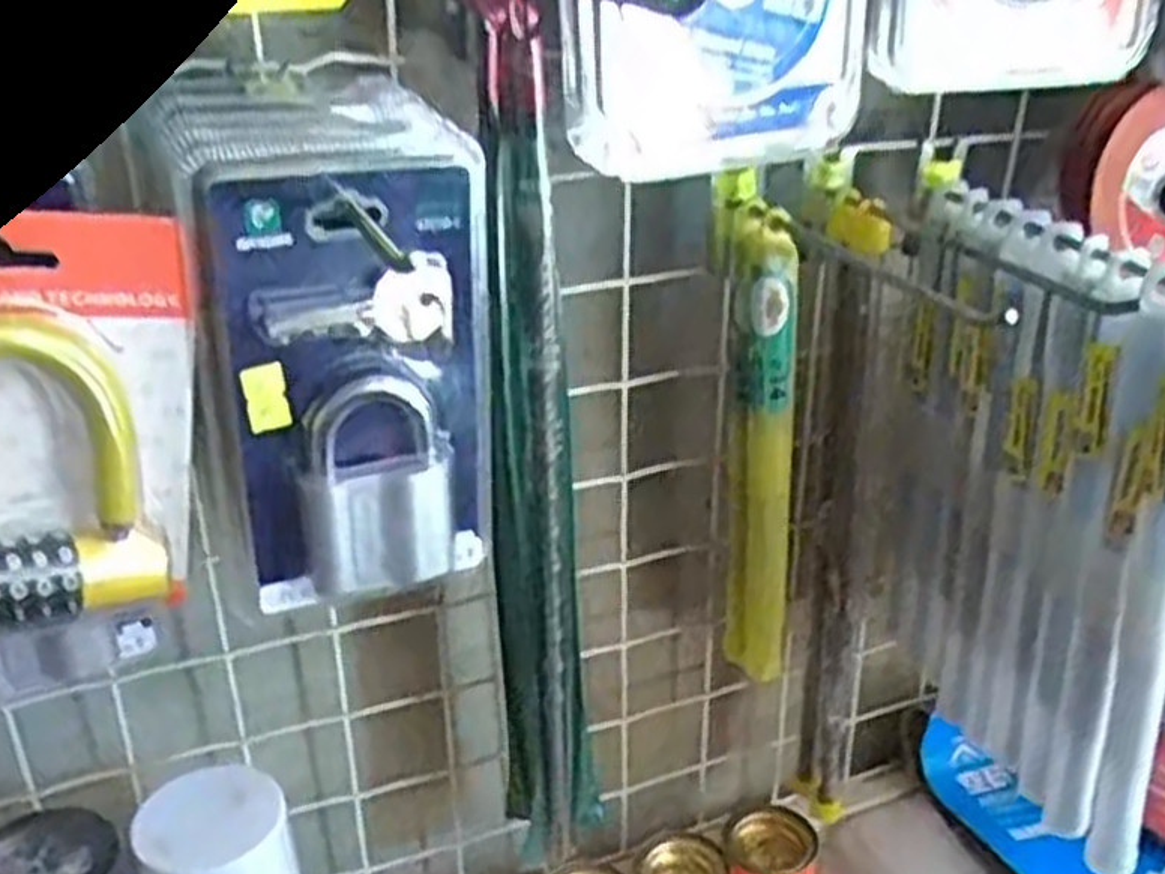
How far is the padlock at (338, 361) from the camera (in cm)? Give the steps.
Endpoints: (335, 168), (364, 595)
True size: about 13.6 cm
Size in pixels = sqrt((364 - 335)^2 + (595 - 168)^2) = 428 px
Focal length: about 1150 px
Depth = focal length * true size / size in pixels = 1150 * 13.6 / 428 = 36.5 cm
